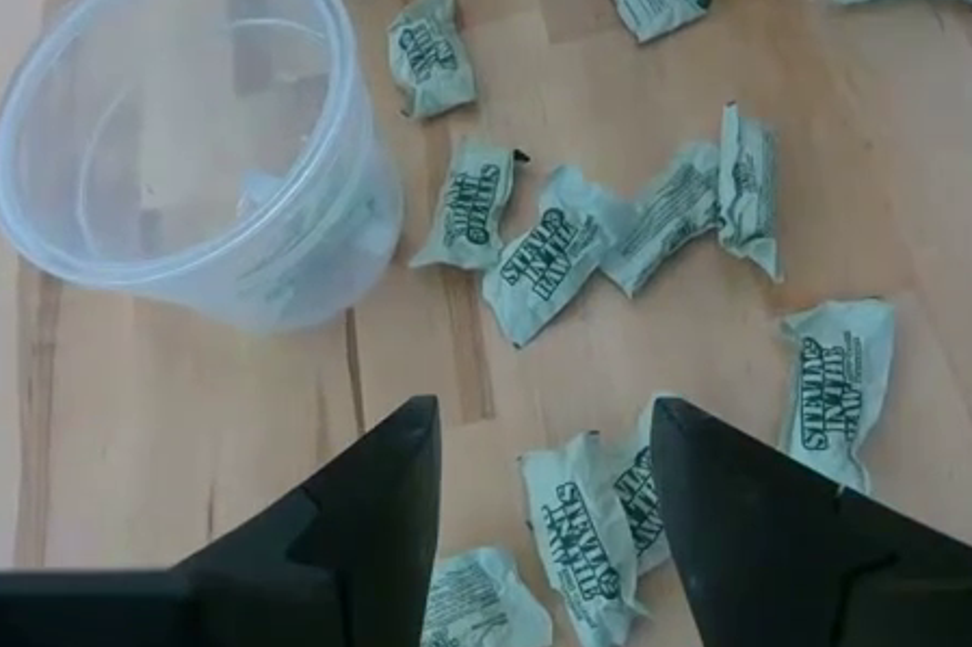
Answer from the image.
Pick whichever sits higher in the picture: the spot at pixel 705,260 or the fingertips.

the spot at pixel 705,260

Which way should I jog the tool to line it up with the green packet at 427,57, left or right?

left

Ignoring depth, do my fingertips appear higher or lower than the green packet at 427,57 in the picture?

lower

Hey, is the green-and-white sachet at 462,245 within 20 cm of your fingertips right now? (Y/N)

Y

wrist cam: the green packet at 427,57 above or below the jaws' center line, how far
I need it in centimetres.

up 5.5 cm

